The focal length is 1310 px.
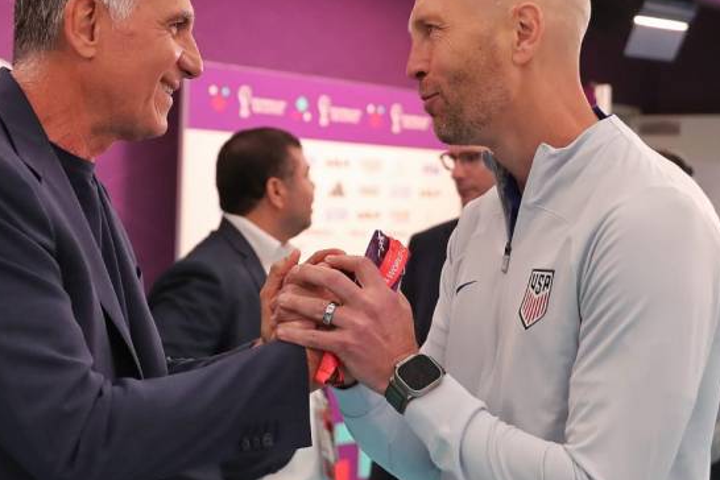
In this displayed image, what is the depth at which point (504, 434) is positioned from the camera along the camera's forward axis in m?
1.63

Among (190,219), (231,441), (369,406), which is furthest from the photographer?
(190,219)

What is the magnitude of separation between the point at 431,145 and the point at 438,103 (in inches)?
239

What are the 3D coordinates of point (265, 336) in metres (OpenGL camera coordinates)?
(-0.13, -0.14, -1.85)

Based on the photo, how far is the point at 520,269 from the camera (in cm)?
180

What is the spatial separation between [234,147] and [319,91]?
10.7 feet

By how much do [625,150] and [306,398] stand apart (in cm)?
57

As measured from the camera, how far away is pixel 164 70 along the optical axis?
1710 millimetres

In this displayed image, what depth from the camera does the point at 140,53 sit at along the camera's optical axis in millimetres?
1674

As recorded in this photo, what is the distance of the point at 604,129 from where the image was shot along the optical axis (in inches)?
71.7

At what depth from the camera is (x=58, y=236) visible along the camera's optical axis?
1.52 metres

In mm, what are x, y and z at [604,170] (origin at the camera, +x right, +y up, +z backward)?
(329, 93, -1770)

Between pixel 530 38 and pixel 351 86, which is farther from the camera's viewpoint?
pixel 351 86

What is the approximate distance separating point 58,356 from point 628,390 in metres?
0.67

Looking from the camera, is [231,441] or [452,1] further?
[452,1]

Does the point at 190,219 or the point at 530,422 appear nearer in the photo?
the point at 530,422

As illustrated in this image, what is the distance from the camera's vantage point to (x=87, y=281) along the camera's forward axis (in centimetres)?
154

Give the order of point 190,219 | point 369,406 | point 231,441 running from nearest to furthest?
point 231,441 → point 369,406 → point 190,219

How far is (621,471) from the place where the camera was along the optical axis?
157 cm

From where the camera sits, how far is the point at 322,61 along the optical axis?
750 centimetres

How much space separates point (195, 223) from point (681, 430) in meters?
4.91

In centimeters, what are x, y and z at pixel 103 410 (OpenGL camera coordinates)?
(-28, -19, -144)

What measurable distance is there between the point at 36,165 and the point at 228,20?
215 inches
